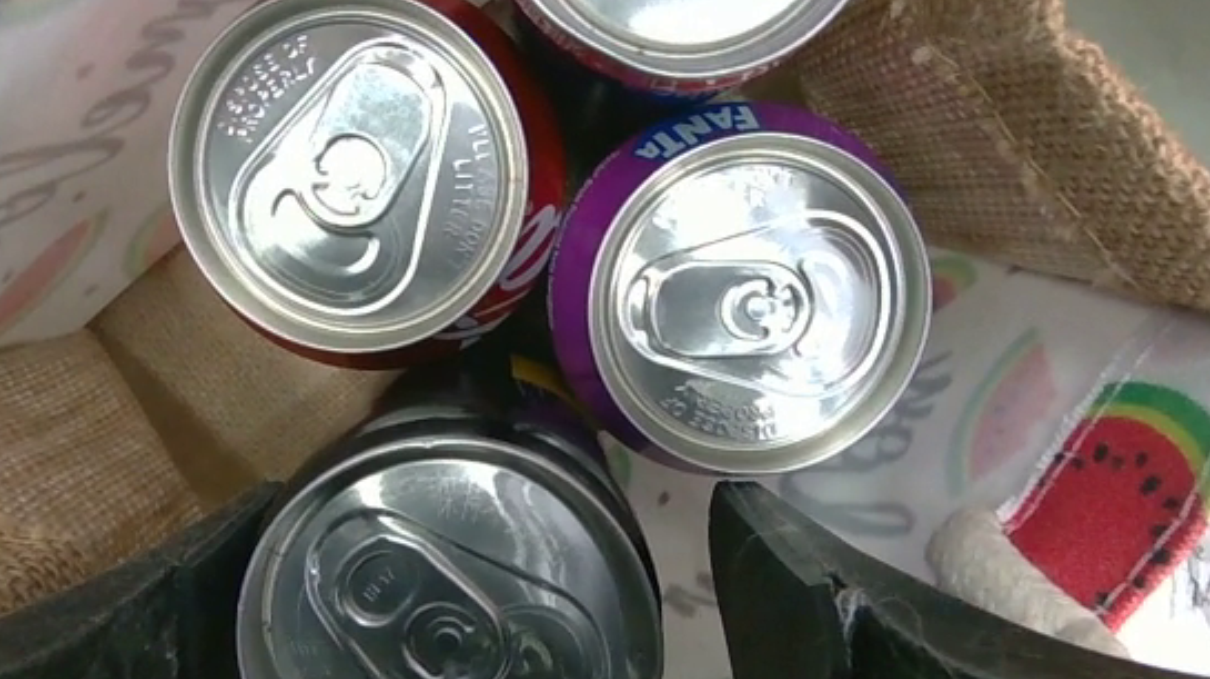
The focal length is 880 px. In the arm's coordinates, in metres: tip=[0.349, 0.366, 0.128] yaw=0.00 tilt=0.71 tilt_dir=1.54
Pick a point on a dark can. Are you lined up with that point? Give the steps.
Dark can: at (454, 633)
Spot straight below the gripper: (503, 495)
Gap right in the image ≈ -0.007 m
Gap up in the image ≈ -0.006 m
Image right, in the arm's axes = (cos(yaw), sin(yaw)) = (cos(0.00), sin(0.00)) = (1.000, 0.000)
Image up, in the arm's axes = (-sin(yaw), cos(yaw)) = (0.000, 1.000)
Move = gap right · image right + gap up · image up = -0.007 · (1.000, 0.000) + (-0.006) · (0.000, 1.000) = (-0.007, -0.006) m
Goal = tip + move = (0.349, 0.366) + (-0.007, -0.006) = (0.342, 0.360) m
Length of the move = √((-0.007)² + (-0.006)²) = 0.009 m
Lined up (within 0.02 m)? 0.009 < 0.02, so yes
